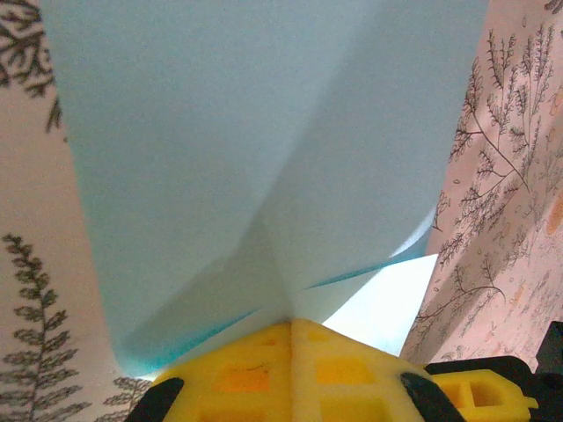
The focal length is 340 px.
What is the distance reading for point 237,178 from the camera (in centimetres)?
6.8

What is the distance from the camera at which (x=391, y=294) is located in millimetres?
123

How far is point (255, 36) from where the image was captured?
0.06 metres

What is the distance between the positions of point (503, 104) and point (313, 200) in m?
0.10

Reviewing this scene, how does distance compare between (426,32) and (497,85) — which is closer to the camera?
(426,32)

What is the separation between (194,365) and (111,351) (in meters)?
0.02

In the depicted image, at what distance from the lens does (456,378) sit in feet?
0.45

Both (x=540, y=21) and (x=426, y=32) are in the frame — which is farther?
(x=540, y=21)

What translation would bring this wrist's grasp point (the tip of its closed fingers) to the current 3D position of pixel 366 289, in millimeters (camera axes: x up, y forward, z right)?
(9, 17, 25)

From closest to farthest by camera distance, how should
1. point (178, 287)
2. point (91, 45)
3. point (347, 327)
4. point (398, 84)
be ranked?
point (91, 45)
point (178, 287)
point (398, 84)
point (347, 327)

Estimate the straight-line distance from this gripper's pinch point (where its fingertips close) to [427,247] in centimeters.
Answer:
6.6

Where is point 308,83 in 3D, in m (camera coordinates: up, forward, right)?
(0.027, 0.071, 0.005)

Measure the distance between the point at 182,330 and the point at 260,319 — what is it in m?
0.02

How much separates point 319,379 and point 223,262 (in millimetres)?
32

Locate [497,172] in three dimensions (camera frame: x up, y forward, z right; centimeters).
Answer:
(1.7, 14.9, 9.3)

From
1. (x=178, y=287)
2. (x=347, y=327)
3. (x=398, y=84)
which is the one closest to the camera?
(x=178, y=287)

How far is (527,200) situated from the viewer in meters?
0.19

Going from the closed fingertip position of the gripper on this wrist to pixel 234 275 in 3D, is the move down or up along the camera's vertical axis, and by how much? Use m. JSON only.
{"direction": "up", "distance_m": 0.020}

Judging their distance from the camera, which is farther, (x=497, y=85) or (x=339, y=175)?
(x=497, y=85)

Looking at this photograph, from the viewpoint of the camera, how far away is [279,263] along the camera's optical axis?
0.08 metres

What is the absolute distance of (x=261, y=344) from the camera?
0.252 feet

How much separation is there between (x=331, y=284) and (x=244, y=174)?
1.80 inches

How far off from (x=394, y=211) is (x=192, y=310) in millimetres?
67

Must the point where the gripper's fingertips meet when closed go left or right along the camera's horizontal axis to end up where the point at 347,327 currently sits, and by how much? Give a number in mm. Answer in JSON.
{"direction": "right", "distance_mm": 18}

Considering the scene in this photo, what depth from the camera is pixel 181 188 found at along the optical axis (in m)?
0.06

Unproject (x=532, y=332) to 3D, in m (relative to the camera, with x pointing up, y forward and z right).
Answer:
(-0.117, 0.326, 0.239)

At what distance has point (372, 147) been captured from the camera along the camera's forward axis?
0.297 feet
